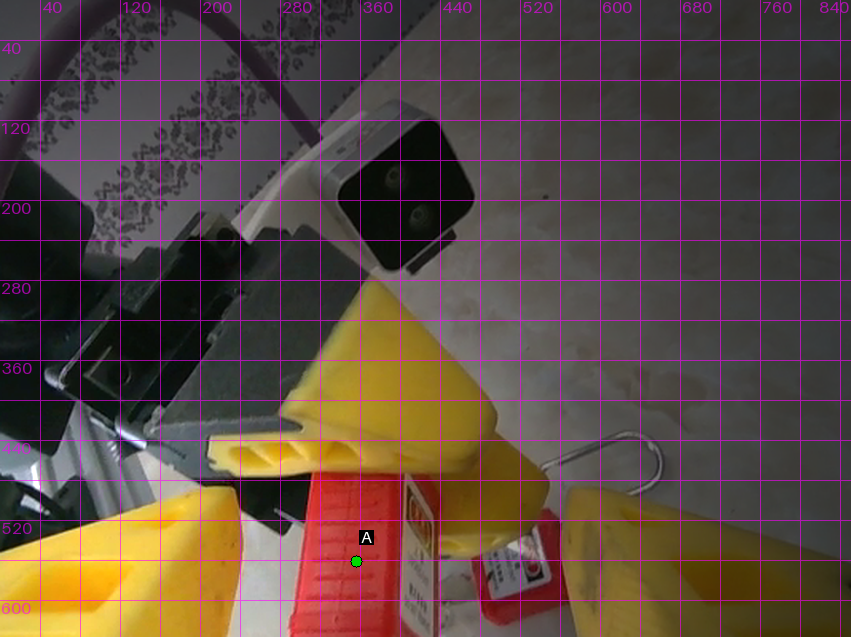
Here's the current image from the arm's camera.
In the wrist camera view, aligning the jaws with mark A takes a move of 0.8cm left and 2.7cm down.
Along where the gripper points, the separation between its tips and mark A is 1.5cm.
